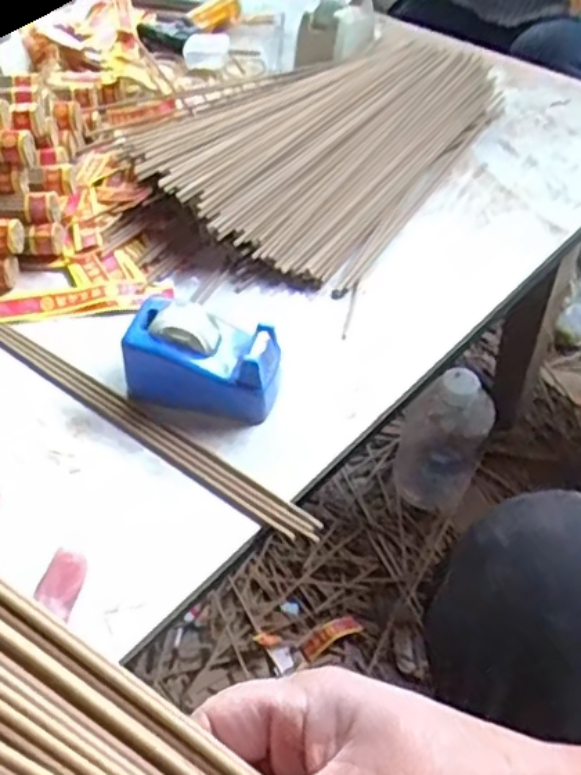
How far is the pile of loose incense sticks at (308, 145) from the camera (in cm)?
70.9
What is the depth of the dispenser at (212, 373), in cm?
51.1
